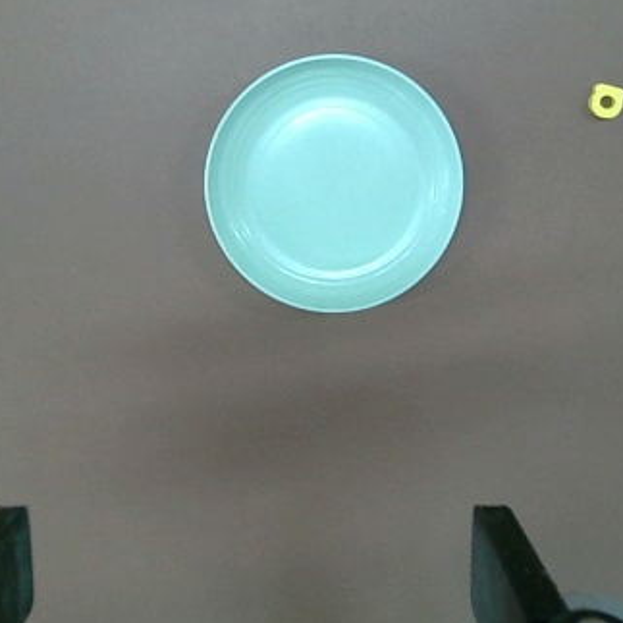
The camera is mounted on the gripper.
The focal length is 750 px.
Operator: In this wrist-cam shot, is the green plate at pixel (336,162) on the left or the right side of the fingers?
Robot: right
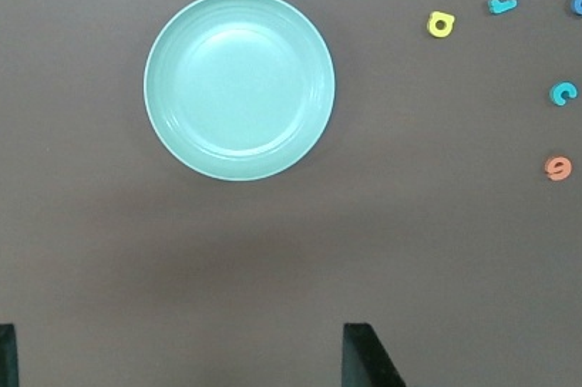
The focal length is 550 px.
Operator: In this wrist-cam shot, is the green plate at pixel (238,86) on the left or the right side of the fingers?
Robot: right
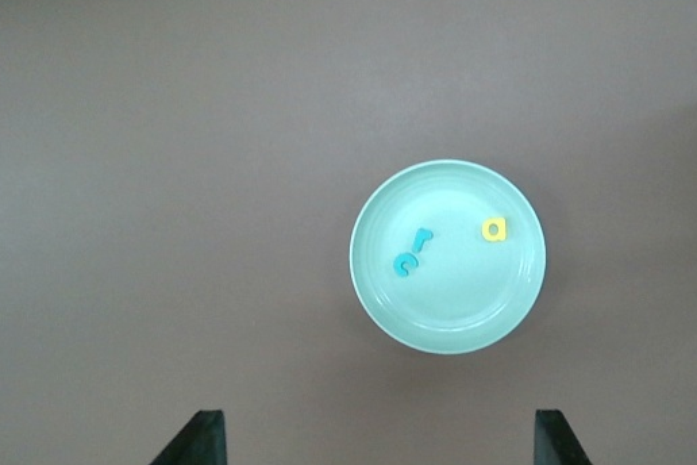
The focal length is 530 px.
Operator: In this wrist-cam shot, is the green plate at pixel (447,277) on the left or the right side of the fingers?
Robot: right
